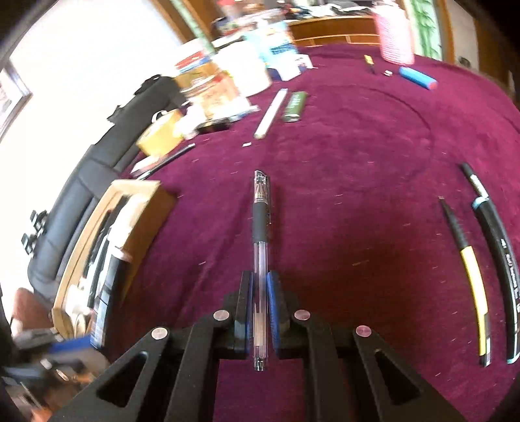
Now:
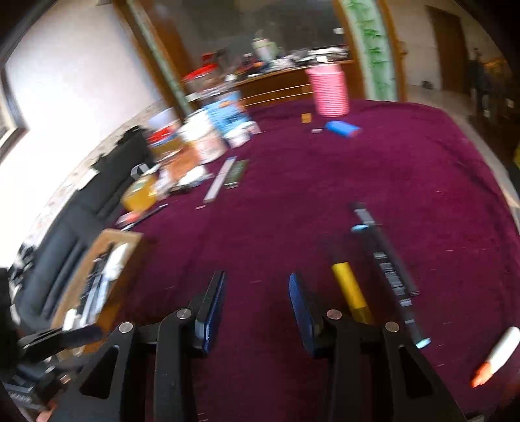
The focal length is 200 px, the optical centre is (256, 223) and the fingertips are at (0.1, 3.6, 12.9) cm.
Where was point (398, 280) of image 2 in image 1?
[515, 279]
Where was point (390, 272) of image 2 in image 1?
[510, 267]
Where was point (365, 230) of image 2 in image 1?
[484, 206]
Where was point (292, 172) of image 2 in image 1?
[370, 112]
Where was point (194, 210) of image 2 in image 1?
[235, 149]
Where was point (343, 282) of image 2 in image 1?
[470, 273]
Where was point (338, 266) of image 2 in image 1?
[465, 251]
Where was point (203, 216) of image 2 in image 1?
[252, 156]
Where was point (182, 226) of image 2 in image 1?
[219, 169]
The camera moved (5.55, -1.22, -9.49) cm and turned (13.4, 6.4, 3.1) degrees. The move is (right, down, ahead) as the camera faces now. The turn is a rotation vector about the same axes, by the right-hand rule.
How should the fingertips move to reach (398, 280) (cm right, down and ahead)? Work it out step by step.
Same point in image 1: (515, 279)
Lens distortion: too large to triangulate
Estimated depth: about 14.4 cm
Right of the camera: about 13.1 cm
Down from the camera: about 5.3 cm
From the fingertips = (right, down, depth) - fingertips = (13.1, 5.3, 14.4) - (0.1, 3.6, 12.9) = (13.0, 1.7, 1.5) cm
Between the fingers? no
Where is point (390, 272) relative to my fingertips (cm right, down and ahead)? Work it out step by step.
Same point in image 1: (510, 267)
Lens distortion: too large to triangulate
Estimated depth: about 15.3 cm
Right of the camera: about 12.5 cm
Down from the camera: about 4.6 cm
From the fingertips = (right, down, depth) - fingertips = (12.5, 4.6, 15.3) - (0.1, 3.6, 12.9) = (12.4, 1.0, 2.4) cm
Between the fingers? no
